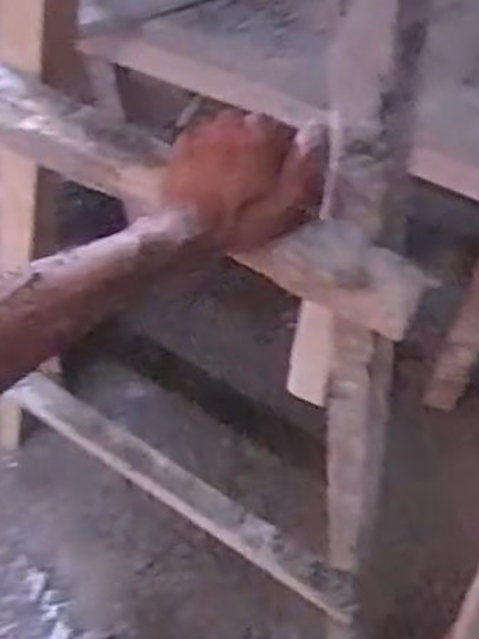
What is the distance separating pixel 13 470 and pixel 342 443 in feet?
3.258

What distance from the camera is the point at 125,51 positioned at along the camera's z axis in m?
1.109

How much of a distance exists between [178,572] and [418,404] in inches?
22.97

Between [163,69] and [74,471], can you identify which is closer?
[163,69]

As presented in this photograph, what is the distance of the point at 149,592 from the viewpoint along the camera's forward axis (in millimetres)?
1540

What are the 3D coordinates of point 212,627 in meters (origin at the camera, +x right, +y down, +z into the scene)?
(-0.051, 0.571, 1.505)

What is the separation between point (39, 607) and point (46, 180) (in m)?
0.816

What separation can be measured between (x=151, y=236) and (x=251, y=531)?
0.687 m

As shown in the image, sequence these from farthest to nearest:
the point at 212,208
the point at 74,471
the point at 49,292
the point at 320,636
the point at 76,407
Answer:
the point at 74,471 → the point at 320,636 → the point at 76,407 → the point at 212,208 → the point at 49,292

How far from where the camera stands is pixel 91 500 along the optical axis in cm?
159.3

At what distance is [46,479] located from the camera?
1.617 meters

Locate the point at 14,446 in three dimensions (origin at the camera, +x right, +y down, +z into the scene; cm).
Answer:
(-46.1, 25.8, 163.4)

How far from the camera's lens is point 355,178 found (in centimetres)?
54.1

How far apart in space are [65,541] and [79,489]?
0.330ft

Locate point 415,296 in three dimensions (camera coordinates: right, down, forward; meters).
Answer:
(0.125, -0.017, 0.559)

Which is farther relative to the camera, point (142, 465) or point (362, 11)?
point (142, 465)

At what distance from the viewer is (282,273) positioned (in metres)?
0.583

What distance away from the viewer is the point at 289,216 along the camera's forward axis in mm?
570

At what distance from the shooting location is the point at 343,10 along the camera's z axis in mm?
455

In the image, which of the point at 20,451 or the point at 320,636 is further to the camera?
the point at 20,451

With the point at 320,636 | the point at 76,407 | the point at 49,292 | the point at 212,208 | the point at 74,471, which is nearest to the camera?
the point at 49,292

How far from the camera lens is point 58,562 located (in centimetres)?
156.8

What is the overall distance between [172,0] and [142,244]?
657 mm
